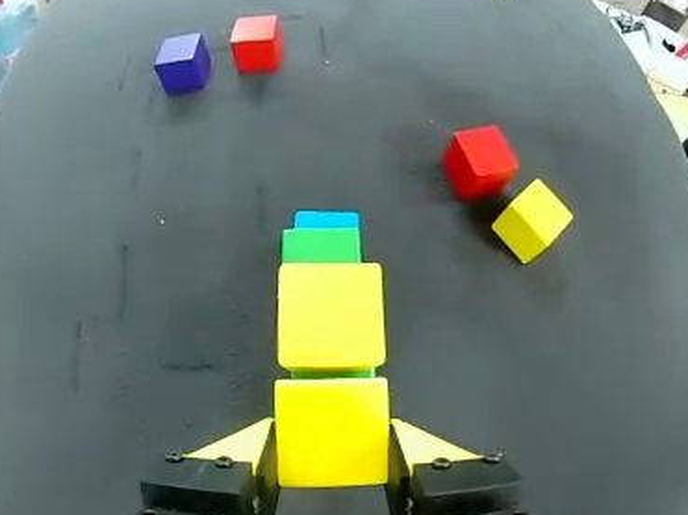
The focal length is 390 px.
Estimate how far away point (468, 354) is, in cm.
19.8
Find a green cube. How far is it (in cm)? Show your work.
Pixel: (303, 245)
Endpoints: (282, 245), (360, 245)
Size in the image = 360 - 282 = 78 px
True size ≈ 3.1 cm
Distance = focal length × true size / size in the image = 390 × 3.1 / 78 = 15.5 cm
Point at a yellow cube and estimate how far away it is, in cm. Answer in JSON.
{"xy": [332, 421], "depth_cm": 9.9}
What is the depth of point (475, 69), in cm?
25.7
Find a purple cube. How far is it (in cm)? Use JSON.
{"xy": [184, 60], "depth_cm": 22.1}
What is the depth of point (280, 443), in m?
0.098
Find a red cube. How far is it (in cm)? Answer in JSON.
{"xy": [258, 45], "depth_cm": 23.0}
